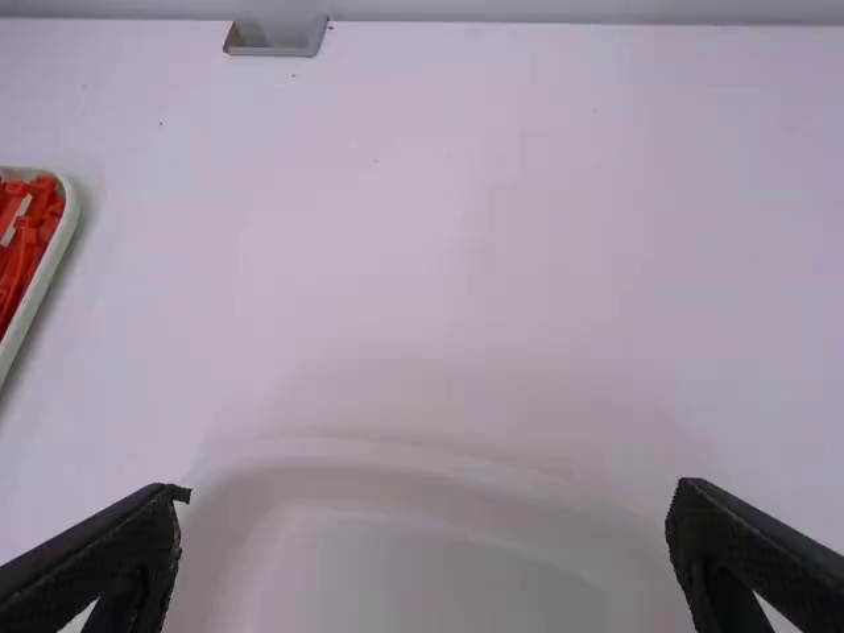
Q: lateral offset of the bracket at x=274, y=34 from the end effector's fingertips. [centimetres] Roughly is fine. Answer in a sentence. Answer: The arm's lateral step to align the jaws with the bracket at x=274, y=34 is 10 cm left.
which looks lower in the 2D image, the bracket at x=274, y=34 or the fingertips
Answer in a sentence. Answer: The fingertips are lower in the 2D image.
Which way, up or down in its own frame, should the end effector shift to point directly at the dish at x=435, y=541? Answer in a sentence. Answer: For pointing at the dish at x=435, y=541, the required vertical shift in the tool frame is down.
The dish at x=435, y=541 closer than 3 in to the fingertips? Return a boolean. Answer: False
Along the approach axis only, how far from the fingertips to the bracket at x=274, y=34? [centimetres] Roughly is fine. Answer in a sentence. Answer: For the fingertips to be even with the bracket at x=274, y=34, the arm must advance 32 cm.
